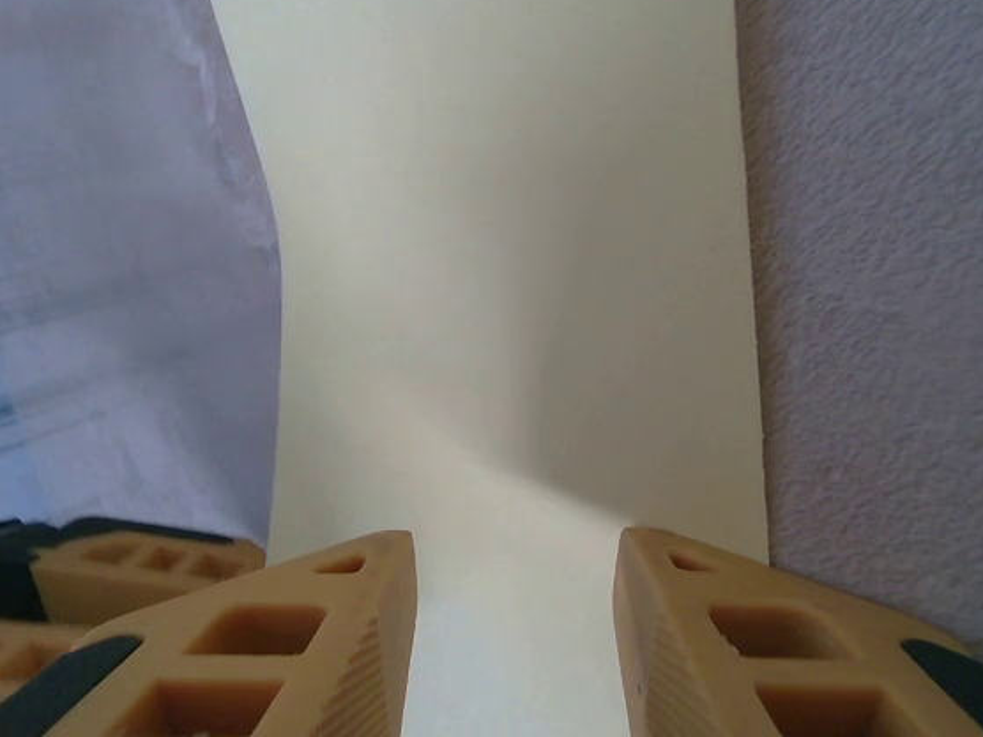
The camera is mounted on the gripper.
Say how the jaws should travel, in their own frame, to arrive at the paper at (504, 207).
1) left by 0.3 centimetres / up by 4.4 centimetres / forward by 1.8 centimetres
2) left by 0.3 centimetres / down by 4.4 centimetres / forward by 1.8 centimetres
1) left by 0.3 centimetres / up by 4.4 centimetres / forward by 1.8 centimetres
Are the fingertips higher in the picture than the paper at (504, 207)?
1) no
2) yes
1) no
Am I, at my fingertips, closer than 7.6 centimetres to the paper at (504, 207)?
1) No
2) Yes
2) Yes
